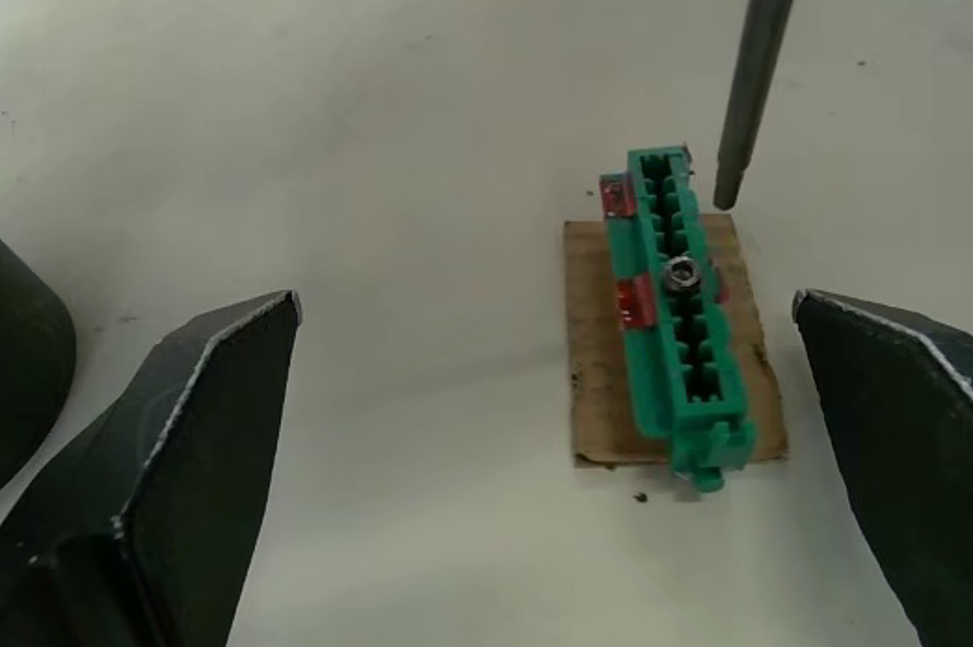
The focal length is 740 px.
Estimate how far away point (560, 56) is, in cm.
14.0
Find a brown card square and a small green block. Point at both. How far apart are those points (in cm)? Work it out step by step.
Brown card square: pixel (598, 382), depth ~ 9.8 cm
Small green block: pixel (685, 315), depth ~ 9.2 cm
Gap in the image plane ~ 1.4 cm
Depth gap = 9.8 - 9.2 = 0.6 cm
Straight-line distance = sqrt(gap in the image plane**2 + depth gap**2) = sqrt(1.4**2 + 0.6**2) = 1.5 cm
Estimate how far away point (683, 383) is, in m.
0.084
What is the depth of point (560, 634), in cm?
8.3
